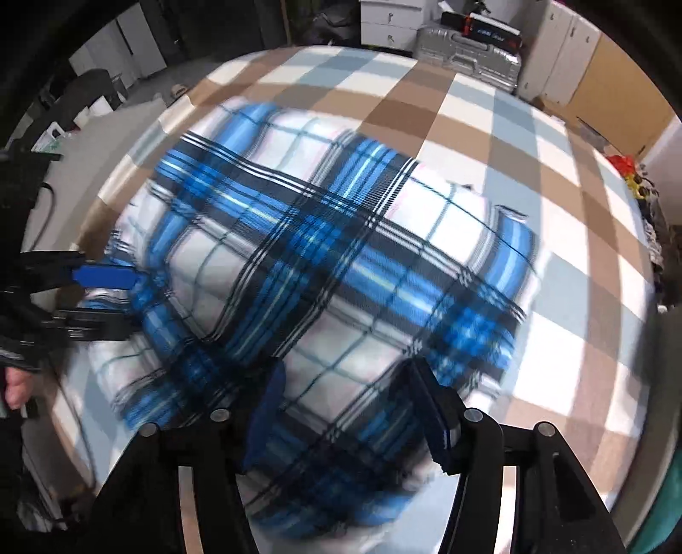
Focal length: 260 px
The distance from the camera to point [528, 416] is 13.5 centimeters.
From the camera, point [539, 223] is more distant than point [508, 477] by 6.5 centimeters.
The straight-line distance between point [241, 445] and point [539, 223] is 25.4 centimeters.
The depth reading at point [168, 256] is 14.1 centimeters.
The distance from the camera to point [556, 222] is 18.0 centimeters.
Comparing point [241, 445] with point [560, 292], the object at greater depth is point [560, 292].
